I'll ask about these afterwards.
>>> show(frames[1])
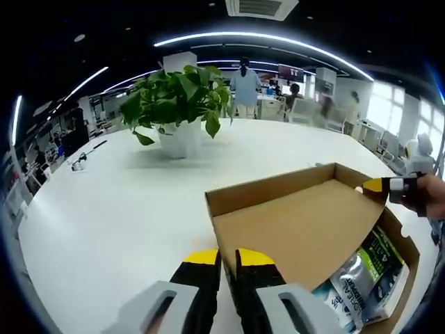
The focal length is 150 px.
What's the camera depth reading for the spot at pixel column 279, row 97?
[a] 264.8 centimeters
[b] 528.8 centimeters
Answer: [a]
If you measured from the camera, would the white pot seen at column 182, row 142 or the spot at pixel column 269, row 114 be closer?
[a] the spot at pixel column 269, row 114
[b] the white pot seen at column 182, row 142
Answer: [b]
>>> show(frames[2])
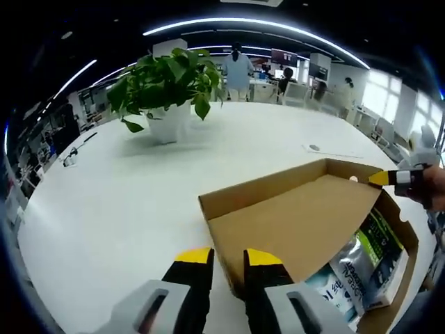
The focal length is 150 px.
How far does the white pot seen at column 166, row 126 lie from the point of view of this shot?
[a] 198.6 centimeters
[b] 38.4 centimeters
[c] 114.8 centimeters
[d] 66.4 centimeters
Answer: [b]
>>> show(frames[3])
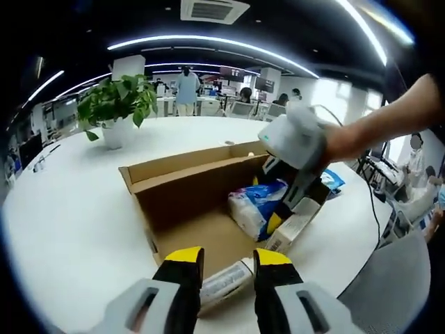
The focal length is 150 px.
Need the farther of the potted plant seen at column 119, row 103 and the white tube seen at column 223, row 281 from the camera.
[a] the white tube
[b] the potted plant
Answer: [b]
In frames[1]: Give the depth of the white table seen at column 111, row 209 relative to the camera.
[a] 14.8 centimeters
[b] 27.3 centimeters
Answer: [b]
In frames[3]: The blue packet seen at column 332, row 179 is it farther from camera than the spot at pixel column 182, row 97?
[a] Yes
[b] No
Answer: [b]
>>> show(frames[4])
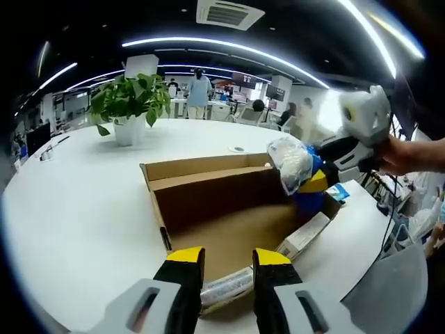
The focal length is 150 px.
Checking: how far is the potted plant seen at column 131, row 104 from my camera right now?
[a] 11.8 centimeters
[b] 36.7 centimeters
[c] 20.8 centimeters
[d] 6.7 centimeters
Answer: [b]
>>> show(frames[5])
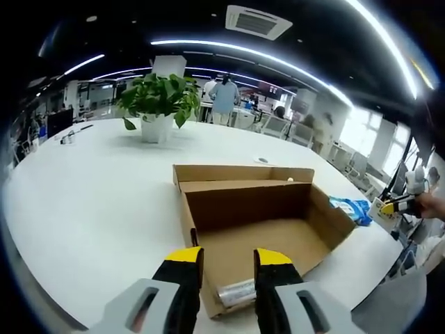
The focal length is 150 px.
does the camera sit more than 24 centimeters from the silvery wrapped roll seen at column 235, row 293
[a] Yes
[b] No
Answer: [b]
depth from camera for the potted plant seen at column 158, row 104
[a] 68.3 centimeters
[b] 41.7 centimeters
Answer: [b]
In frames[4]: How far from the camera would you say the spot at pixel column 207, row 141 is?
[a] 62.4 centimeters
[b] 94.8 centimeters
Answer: [a]
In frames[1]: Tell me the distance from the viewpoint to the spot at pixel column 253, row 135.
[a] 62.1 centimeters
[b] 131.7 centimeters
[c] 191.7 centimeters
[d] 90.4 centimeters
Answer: [a]
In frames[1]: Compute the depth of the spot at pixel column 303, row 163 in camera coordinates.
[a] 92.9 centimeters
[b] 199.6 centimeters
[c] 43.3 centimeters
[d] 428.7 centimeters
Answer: [c]
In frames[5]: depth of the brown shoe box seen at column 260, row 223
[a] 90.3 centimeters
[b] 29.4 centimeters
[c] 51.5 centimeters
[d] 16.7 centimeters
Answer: [b]
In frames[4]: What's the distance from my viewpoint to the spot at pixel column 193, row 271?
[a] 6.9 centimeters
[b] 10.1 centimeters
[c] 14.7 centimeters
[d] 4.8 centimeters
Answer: [a]
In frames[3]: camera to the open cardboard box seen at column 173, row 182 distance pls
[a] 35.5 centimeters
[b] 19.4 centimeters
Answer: [b]
